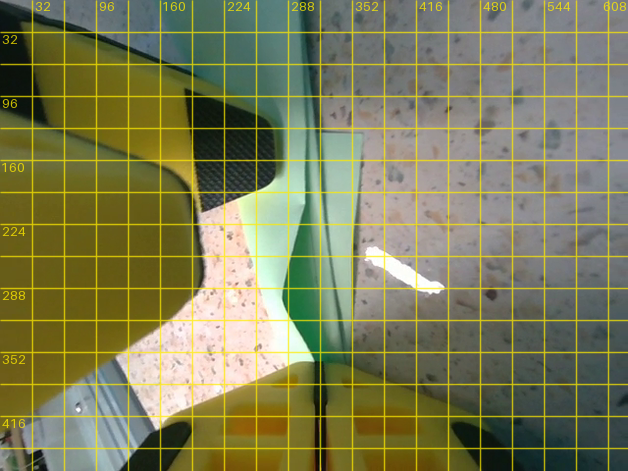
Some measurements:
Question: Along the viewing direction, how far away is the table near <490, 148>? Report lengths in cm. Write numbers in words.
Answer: Six centimetres

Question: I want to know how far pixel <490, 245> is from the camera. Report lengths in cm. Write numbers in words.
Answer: Six centimetres

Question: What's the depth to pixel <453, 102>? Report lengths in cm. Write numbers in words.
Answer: Six centimetres

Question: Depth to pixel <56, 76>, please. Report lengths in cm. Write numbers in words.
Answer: Eight centimetres

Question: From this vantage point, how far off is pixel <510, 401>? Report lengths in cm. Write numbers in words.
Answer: Six centimetres

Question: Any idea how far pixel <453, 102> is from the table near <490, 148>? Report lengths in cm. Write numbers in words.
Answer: One centimetre

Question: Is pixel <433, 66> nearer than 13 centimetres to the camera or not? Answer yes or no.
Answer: Yes

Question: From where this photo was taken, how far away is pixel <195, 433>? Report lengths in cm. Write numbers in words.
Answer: Six centimetres

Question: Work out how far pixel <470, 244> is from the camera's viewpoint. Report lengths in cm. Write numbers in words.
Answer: Seven centimetres

